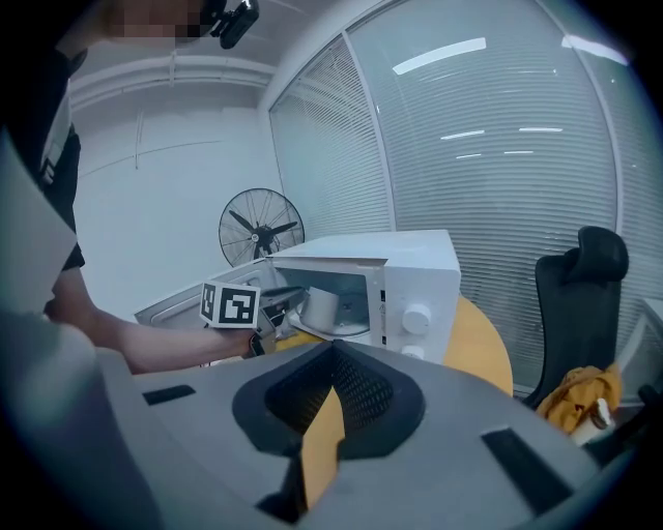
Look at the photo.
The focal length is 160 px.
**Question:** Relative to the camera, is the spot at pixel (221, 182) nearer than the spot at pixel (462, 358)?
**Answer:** no

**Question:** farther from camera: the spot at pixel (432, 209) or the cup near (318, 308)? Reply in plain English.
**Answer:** The spot at pixel (432, 209), I'd say.

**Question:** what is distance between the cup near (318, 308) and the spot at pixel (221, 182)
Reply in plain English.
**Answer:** approx 160.8 cm

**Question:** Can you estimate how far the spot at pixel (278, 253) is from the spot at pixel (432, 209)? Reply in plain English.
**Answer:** About 69.5 cm, straight-line.

